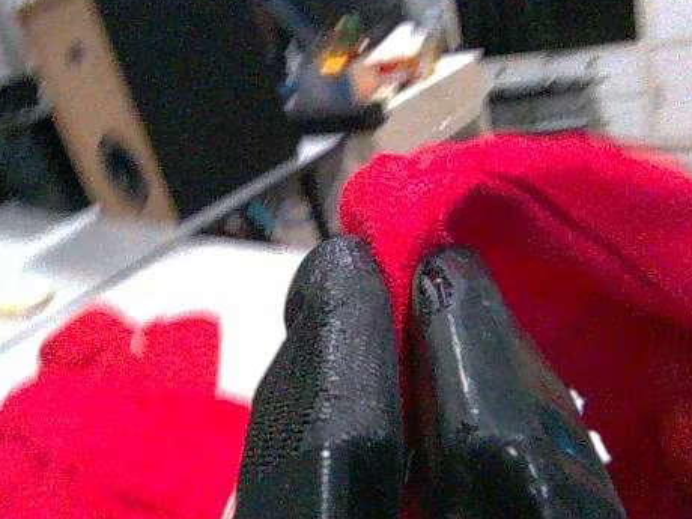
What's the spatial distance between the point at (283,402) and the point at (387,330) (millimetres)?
14 millimeters
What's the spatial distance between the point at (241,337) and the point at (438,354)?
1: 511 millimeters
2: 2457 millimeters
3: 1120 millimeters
1
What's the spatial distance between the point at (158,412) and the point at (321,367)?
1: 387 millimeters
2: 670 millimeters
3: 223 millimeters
1
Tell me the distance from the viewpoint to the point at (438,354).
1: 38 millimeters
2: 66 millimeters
2
